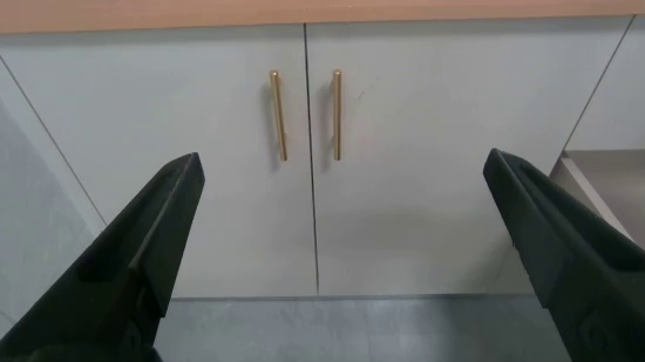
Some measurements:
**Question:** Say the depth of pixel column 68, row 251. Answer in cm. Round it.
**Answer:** 77

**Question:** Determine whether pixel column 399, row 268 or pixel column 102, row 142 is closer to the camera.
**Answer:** pixel column 102, row 142

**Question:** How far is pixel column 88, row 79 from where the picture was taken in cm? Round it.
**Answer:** 57

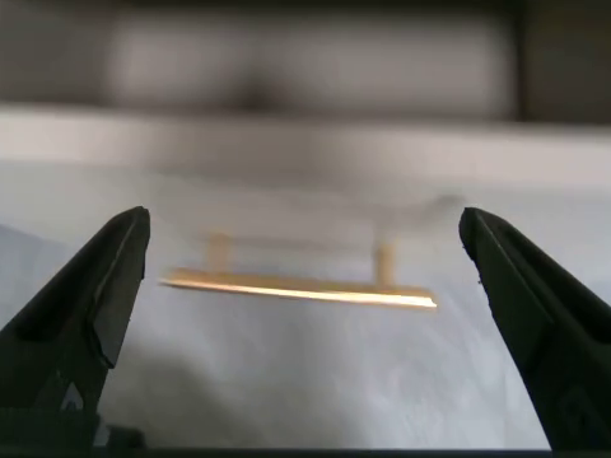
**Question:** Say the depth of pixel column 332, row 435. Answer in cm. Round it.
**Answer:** 27

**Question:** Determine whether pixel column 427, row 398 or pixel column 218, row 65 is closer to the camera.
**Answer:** pixel column 427, row 398

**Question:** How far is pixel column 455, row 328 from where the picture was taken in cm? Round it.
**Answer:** 27

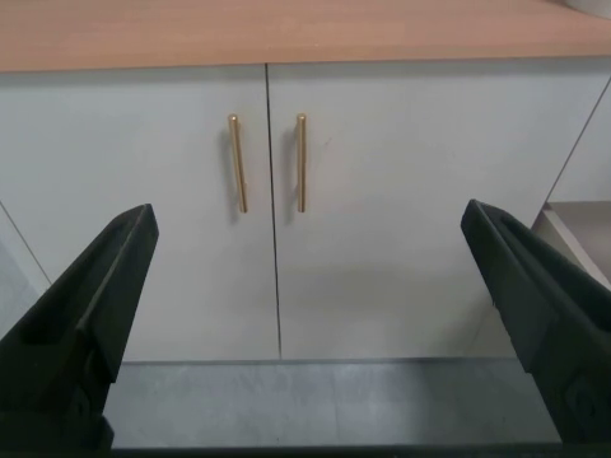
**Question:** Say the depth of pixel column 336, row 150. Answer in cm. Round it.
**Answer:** 59

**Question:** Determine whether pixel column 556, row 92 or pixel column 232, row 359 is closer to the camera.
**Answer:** pixel column 556, row 92

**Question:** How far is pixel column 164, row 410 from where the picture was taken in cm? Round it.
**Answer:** 91

